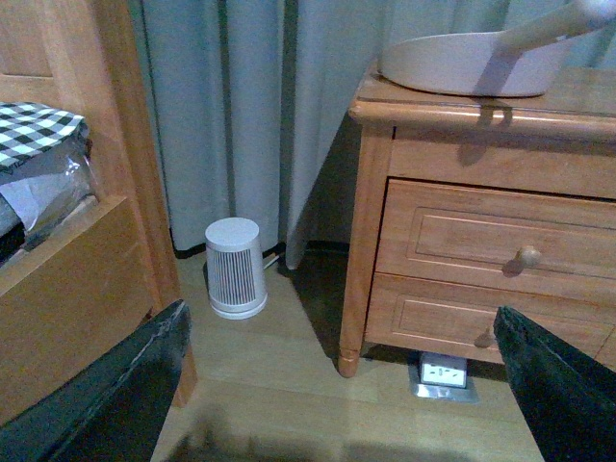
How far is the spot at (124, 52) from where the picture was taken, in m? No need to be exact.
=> 0.40
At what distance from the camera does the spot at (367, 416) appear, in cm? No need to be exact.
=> 63
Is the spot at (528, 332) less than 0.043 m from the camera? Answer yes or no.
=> No.
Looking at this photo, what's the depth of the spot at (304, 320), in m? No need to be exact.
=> 0.82
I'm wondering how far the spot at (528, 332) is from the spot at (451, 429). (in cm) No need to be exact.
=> 62
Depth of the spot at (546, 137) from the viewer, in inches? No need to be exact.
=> 15
